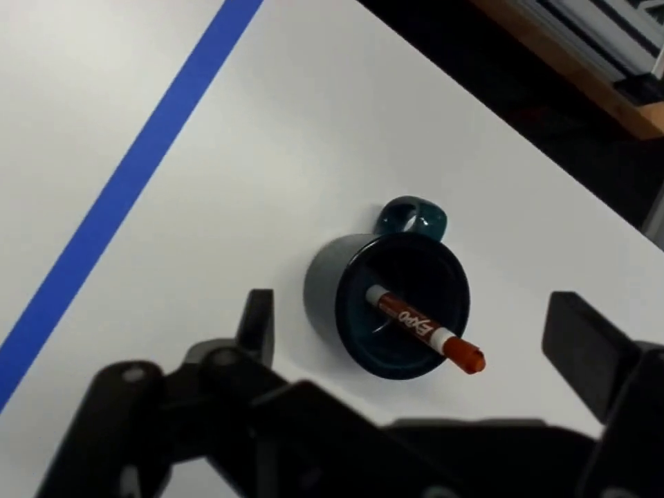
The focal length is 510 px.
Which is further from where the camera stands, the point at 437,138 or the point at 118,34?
the point at 437,138

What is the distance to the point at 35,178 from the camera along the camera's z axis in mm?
349

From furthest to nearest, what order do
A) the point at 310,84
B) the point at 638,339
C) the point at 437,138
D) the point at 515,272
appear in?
the point at 638,339 > the point at 515,272 > the point at 437,138 > the point at 310,84

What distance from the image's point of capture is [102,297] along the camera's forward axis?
367mm

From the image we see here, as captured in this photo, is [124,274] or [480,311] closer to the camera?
[124,274]

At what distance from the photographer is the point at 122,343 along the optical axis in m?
0.373

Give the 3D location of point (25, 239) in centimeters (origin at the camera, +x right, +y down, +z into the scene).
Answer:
(-21.6, -0.7, 34.8)

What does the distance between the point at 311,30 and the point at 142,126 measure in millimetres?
156

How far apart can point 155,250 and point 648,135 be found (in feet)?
1.635

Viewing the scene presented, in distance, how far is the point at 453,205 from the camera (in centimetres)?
46.3

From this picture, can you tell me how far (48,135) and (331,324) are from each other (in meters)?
0.241

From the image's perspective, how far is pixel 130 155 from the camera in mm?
369

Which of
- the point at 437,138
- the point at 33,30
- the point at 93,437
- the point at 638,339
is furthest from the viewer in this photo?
the point at 638,339

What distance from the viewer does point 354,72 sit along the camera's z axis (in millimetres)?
426

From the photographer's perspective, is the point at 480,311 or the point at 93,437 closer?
the point at 93,437

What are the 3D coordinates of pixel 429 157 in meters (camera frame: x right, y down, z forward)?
(0.085, -0.081, 0.453)

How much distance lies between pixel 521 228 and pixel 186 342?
0.323 meters

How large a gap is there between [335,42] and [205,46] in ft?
0.348

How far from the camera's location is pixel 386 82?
1.431 feet

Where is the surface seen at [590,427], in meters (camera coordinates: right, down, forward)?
(0.265, 0.184, 0.533)

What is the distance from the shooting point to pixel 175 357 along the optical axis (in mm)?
386

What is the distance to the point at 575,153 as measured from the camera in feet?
4.986

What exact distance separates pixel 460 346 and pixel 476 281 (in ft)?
0.490
